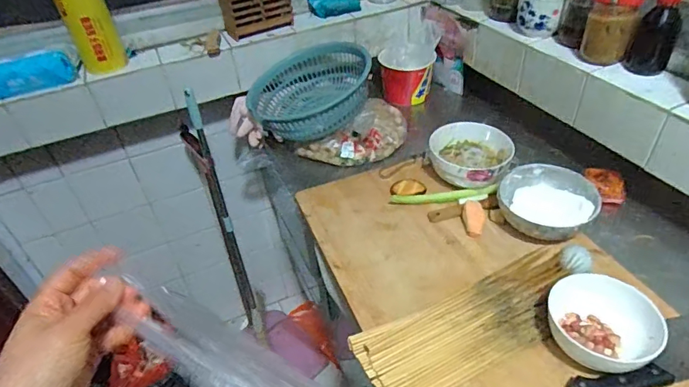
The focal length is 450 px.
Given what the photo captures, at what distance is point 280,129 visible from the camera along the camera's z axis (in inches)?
37.04

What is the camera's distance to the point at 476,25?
1.021 m

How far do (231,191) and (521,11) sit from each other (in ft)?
3.034

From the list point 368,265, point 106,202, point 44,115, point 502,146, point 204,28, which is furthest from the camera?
point 106,202

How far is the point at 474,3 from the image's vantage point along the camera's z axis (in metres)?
1.075

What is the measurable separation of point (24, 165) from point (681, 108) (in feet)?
4.274

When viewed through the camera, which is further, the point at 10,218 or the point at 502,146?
the point at 10,218

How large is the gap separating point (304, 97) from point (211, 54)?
23.6 centimetres

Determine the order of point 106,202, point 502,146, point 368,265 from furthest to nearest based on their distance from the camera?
1. point 106,202
2. point 502,146
3. point 368,265

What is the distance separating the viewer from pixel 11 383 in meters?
0.290

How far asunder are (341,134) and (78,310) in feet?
2.343

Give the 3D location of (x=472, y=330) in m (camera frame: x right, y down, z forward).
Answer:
(0.170, 0.182, 0.598)

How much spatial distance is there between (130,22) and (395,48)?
0.608 metres

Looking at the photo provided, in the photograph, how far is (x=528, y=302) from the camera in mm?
619

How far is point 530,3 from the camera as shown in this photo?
2.855ft

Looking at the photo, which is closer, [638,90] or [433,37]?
[638,90]

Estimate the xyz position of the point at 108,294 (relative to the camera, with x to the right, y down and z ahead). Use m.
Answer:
(-0.178, 0.077, 0.340)

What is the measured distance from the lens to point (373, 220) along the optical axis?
31.57 inches

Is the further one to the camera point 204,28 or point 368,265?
point 204,28

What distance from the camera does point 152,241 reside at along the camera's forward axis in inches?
53.22

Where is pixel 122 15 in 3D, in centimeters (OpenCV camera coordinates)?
(-48.1, -38.6, 97.0)

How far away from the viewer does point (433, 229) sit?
30.49 inches

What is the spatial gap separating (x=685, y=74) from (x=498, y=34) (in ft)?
1.162
